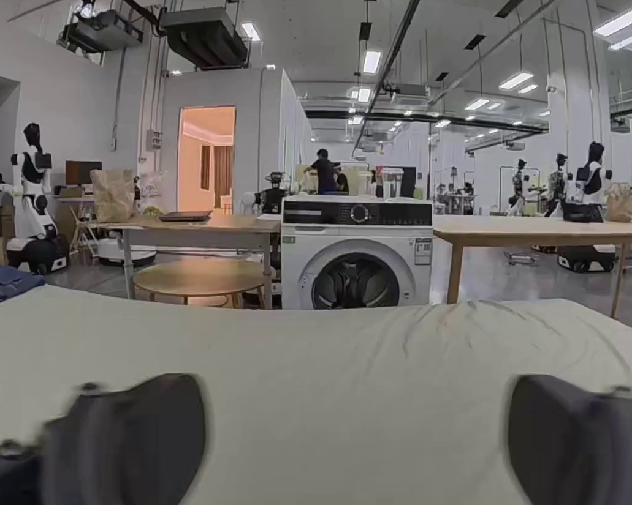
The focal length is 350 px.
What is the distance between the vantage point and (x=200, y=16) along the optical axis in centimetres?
427.0

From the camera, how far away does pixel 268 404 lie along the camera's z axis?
0.493 m

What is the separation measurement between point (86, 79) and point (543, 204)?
27.474 feet

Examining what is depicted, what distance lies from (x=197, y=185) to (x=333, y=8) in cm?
507.2

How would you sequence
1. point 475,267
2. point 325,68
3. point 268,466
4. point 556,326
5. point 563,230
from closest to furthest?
point 268,466 < point 556,326 < point 563,230 < point 475,267 < point 325,68

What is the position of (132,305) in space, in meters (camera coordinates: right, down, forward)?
(-0.520, 0.157, 0.902)

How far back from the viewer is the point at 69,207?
3913 mm

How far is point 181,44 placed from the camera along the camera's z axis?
4.707m

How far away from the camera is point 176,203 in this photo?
630.9 centimetres

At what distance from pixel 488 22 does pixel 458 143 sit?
3.260m

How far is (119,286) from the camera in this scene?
2.938 metres

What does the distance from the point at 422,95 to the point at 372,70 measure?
6.090 feet

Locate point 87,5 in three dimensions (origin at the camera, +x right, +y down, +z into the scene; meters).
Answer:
(-3.731, -3.673, 3.761)

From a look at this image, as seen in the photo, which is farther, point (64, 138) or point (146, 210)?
point (64, 138)

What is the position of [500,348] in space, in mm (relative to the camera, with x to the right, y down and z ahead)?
(365, 202, 623)

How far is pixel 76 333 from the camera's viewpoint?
0.663 meters

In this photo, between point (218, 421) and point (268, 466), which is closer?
point (268, 466)

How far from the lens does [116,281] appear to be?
119.97 inches

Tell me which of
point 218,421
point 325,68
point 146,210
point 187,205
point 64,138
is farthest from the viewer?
point 325,68

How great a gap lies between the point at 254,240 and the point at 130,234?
23.45 inches

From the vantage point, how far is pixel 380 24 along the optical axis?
731.2cm

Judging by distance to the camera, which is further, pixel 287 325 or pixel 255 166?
pixel 255 166

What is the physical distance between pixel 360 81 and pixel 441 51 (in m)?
2.478
